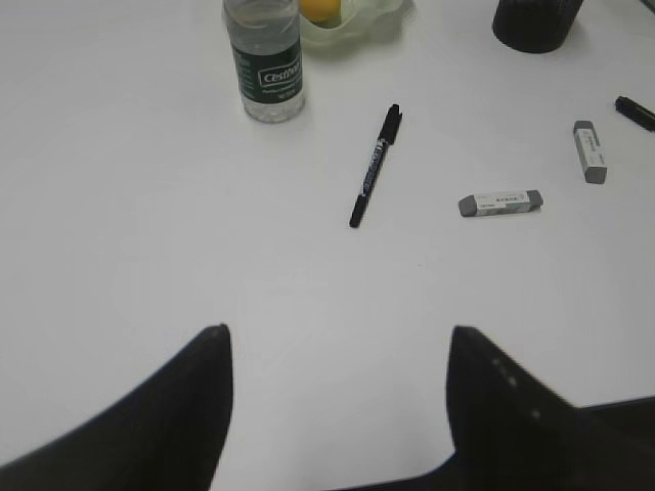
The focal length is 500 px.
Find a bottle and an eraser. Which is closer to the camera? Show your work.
Bottle: at (262, 26), depth: about 38.8 cm
Eraser: at (595, 168), depth: about 43.1 cm
Depths: 38.8 < 43.1
Answer: bottle
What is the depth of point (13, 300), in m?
0.368
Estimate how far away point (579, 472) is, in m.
0.065
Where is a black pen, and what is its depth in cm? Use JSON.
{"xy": [392, 123], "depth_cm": 45.9}
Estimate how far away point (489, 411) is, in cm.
9.2
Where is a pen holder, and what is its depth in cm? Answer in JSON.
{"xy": [533, 26], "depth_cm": 50.7}
